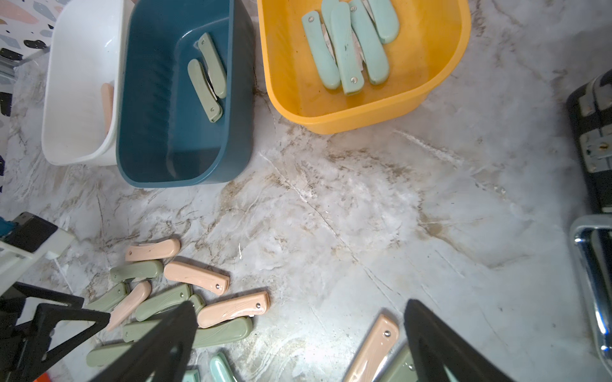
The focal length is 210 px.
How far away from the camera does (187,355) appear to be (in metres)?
0.088

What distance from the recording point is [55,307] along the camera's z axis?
8.86 inches

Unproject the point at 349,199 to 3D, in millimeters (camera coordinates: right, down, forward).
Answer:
(52, 10, 232)

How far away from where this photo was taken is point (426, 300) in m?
0.200

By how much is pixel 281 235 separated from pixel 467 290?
0.185 m

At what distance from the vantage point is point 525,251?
18.1cm

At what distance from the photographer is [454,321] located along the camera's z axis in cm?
19.2

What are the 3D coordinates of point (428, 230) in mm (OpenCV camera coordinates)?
(122, 37, 205)

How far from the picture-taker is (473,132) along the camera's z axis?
201mm

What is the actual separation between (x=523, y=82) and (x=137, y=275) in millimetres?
491

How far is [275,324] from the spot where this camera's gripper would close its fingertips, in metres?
0.178

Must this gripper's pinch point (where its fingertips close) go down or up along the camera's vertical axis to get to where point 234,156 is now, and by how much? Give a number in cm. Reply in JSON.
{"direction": "up", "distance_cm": 8.4}

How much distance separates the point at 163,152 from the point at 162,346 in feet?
0.971

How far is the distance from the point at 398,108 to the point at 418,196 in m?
0.083

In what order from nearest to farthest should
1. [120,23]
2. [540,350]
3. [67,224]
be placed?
1. [540,350]
2. [120,23]
3. [67,224]

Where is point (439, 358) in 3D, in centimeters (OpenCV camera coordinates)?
(4.7, 5.4, 7.4)

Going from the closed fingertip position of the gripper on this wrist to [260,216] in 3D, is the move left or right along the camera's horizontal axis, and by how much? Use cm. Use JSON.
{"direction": "left", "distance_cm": 5.0}

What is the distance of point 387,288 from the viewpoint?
0.212m

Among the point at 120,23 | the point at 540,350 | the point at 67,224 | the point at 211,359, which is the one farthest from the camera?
the point at 67,224

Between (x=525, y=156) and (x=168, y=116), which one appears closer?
(x=525, y=156)

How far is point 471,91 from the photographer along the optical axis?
0.205 m

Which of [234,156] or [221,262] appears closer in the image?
[234,156]

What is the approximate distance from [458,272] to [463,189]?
71 millimetres

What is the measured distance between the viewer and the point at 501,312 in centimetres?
18.3

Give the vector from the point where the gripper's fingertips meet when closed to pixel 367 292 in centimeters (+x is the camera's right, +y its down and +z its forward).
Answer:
(6.6, 4.6, 12.2)

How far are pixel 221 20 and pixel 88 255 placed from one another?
410 millimetres

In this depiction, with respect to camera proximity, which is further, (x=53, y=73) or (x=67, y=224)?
(x=67, y=224)
